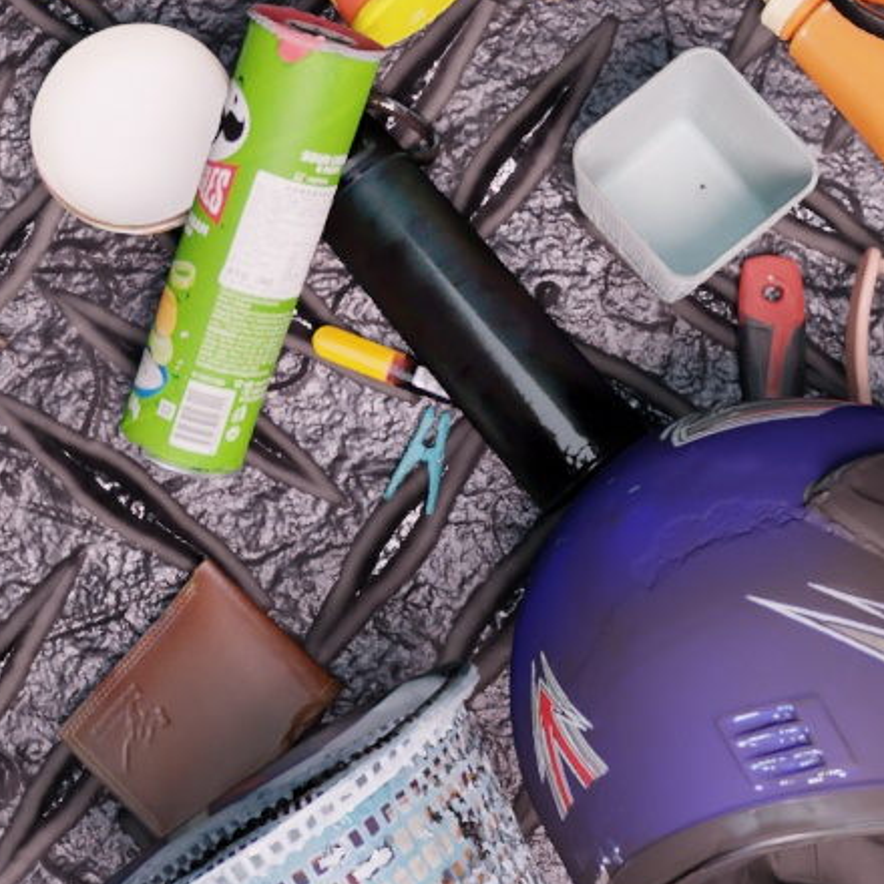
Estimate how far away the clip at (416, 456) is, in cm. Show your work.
Edge pixels: (427, 407), (392, 497)
Physical span across the line of sight ≈ 5.1 cm
Span in pixels = √((427 − 392)² + (497 − 407)²) = 97 px
Focal length ≈ 1840 px
Distance = focal length × physical span ÷ span in pixels = 1840 × 5.1 ÷ 97 = 96.7 cm
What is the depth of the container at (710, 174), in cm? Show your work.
Edge pixels: (605, 240), (766, 102)
Physical span across the line of sight ≈ 10.7 cm
Span in pixels = √((766 − 605)² + (240 − 102)²) = 212 px
Distance = focal length × physical span ÷ span in pixels = 1840 × 10.7 ÷ 212 = 92.9 cm
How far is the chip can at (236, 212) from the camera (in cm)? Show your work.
Edge pixels: (320, 19), (178, 470)
Physical span across the line of sight ≈ 24.0 cm
Span in pixels = √((320 − 178)² + (470 − 19)²) = 473 px
Distance = focal length × physical span ÷ span in pixels = 1840 × 24.0 ÷ 473 = 93.4 cm
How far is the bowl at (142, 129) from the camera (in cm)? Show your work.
Edge pixels: (133, 23), (133, 235)
Physical span across the line of sight ≈ 11.5 cm
Span in pixels = 235 − 23 = 212 px
Distance = focal length × physical span ÷ span in pixels = 1840 × 11.5 ÷ 212 = 99.8 cm
